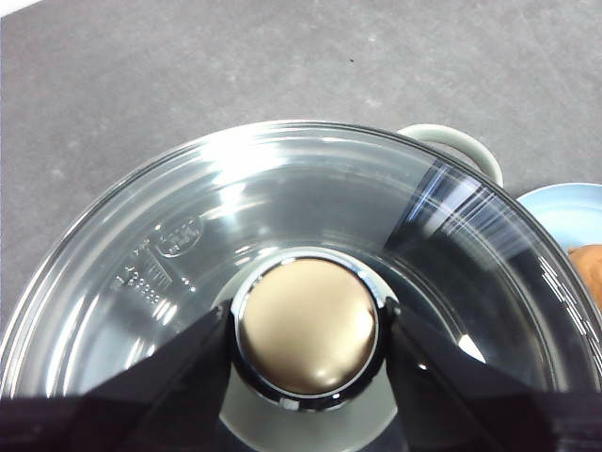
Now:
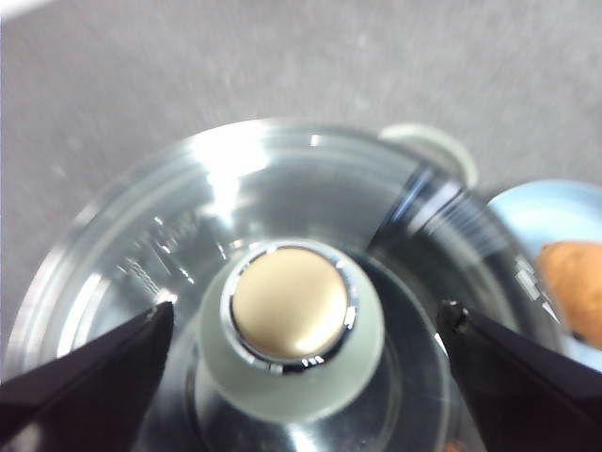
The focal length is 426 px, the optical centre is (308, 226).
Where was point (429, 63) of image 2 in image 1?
[443, 60]
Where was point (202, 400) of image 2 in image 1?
hidden
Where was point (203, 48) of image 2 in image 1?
[208, 46]
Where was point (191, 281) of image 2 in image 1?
[194, 289]
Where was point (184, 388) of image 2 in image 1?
hidden
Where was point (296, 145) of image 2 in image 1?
[309, 144]
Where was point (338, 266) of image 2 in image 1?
[360, 277]
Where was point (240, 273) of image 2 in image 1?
[251, 289]
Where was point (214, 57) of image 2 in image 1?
[219, 56]
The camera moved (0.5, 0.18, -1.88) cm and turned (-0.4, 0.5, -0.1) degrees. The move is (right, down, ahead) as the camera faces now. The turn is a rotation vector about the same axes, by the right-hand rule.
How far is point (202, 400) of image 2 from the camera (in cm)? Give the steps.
In image 1: hidden, so can't triangulate
Depth ≈ 27.0 cm
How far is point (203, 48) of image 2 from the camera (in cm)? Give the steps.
In image 1: (208, 46)
Lens distortion: small
Without the rotation = (208, 46) rotated by (0.4, -0.5, 0.1) degrees = (204, 42)
Shift in y = 42 - 48 = -6 px, too small to triangulate
Depth ≈ 46.8 cm
